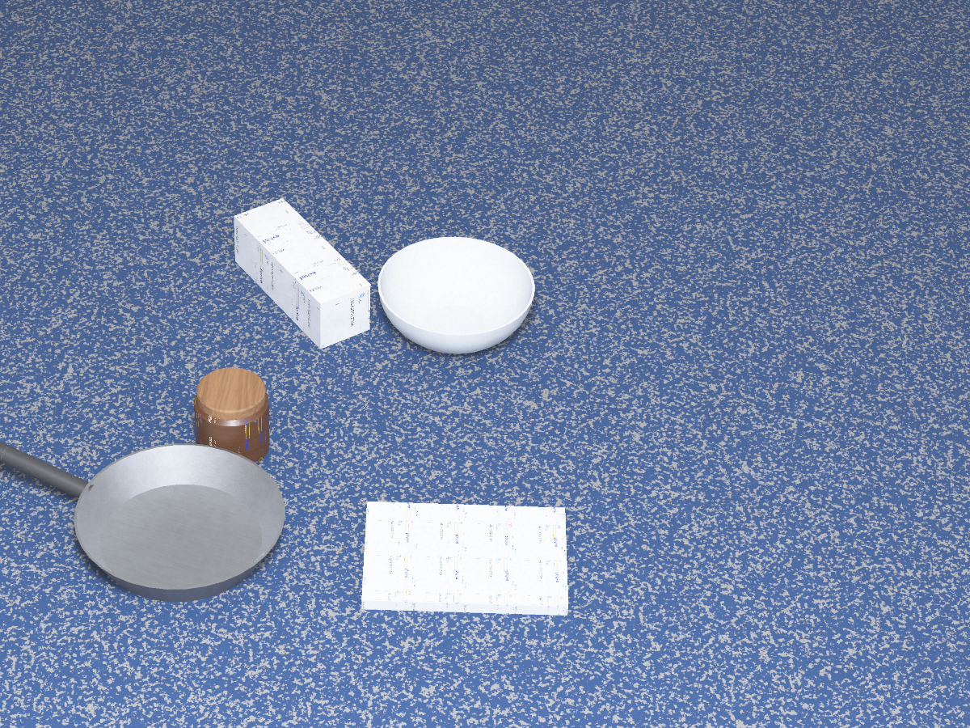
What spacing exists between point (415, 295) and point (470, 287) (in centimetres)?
7.4

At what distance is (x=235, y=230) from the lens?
318.6 centimetres

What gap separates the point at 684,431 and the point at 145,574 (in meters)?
0.690

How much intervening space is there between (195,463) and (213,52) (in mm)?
916

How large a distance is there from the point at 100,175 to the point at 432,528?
0.830 meters

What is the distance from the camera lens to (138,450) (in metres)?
2.871

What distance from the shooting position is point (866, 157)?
3.465 metres

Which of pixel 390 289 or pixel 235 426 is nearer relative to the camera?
pixel 235 426

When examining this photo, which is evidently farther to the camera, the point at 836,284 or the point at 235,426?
the point at 836,284

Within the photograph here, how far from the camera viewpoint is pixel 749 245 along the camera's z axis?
3297mm

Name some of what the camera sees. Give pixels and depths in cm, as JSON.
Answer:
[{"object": "bowl", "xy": [456, 294], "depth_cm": 317.7}, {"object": "box", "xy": [302, 273], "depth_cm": 308.9}]

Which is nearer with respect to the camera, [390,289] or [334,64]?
[390,289]

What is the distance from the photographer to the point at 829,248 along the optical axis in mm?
3299

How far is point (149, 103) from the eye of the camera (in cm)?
349.1

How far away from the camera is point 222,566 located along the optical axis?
2790 mm

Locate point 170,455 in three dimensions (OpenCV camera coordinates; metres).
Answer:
(-0.372, 0.108, 2.882)

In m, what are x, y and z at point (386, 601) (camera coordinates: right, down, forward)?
(-0.110, 0.267, 2.745)

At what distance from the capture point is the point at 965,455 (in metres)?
2.993
